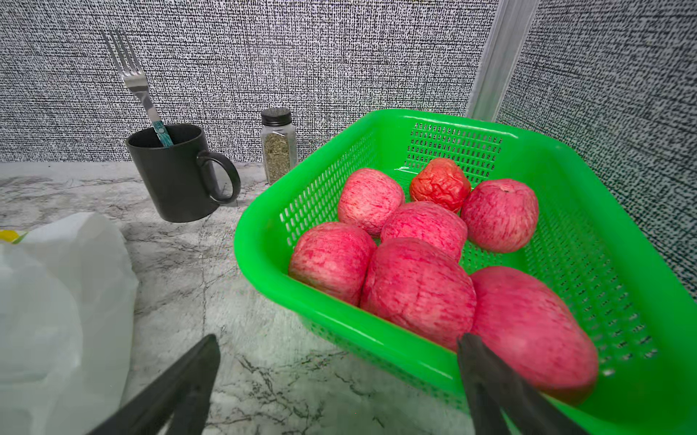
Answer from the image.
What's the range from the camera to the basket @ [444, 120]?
0.373 meters.
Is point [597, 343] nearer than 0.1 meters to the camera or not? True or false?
False.
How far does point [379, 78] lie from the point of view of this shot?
0.433 meters.
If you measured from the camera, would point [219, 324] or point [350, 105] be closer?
Point [219, 324].
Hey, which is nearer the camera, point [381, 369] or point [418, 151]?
Point [381, 369].
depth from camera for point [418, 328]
0.133 meters.
